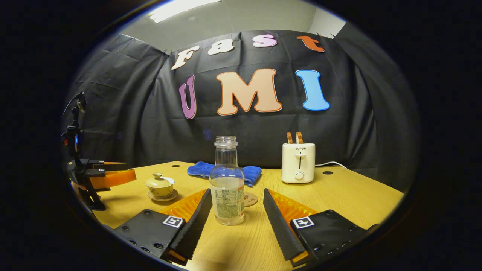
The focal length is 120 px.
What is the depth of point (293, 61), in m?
0.564
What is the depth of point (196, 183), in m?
0.415
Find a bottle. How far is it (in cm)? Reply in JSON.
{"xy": [227, 184], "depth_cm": 17.1}
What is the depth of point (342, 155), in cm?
50.2
